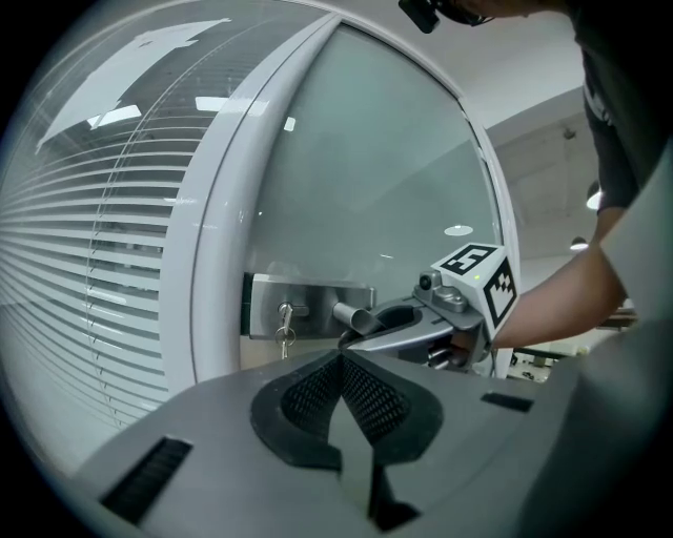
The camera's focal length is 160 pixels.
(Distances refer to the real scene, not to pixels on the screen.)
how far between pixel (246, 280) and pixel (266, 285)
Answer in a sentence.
distance from pixel (246, 280) to pixel (266, 285) is roughly 2.2 centimetres
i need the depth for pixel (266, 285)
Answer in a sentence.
The photo places pixel (266, 285) at a depth of 16.2 centimetres.
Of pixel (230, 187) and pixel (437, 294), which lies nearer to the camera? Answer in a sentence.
Of pixel (230, 187) and pixel (437, 294), the lower depth value goes to pixel (230, 187).
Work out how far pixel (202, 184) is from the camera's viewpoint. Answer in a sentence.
The photo places pixel (202, 184) at a depth of 11.1 centimetres.
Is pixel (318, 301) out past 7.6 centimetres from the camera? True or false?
true
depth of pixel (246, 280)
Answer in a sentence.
The photo places pixel (246, 280) at a depth of 15.5 centimetres.
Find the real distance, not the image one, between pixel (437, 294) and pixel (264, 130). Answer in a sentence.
Between pixel (437, 294) and pixel (264, 130), the distance is 27.7 centimetres.
